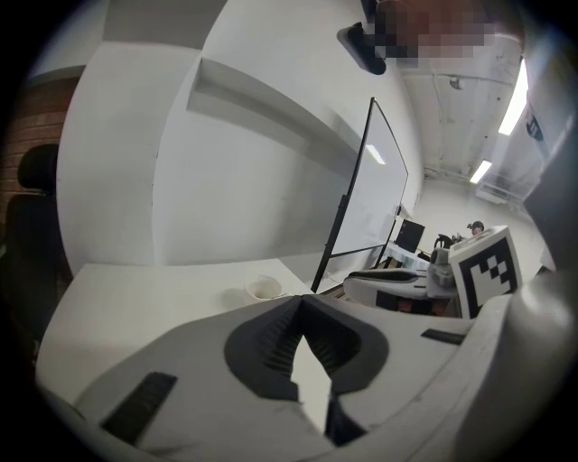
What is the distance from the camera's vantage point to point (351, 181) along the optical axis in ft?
1.948

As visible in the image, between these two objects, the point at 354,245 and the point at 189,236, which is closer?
the point at 189,236

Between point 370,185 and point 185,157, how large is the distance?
91.8 cm

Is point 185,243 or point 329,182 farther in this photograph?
point 329,182

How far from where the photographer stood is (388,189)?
921mm

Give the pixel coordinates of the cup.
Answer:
(263,288)

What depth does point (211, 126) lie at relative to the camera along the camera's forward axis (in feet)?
1.410

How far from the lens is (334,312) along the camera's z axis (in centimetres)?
7.5

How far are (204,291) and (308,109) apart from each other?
80.3 cm

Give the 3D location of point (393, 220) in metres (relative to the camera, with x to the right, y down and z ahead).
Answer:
(1.089, -0.087, 1.286)

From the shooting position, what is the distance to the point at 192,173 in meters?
0.457

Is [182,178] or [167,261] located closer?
[182,178]

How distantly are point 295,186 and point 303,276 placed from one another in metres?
0.762

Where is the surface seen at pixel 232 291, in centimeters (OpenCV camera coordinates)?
(-18.6, 19.2, 37.6)

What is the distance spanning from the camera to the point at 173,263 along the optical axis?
0.506 meters

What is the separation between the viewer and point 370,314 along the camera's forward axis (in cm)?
6.6

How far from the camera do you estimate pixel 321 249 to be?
1.154 meters

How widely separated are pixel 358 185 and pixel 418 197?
167.10 inches
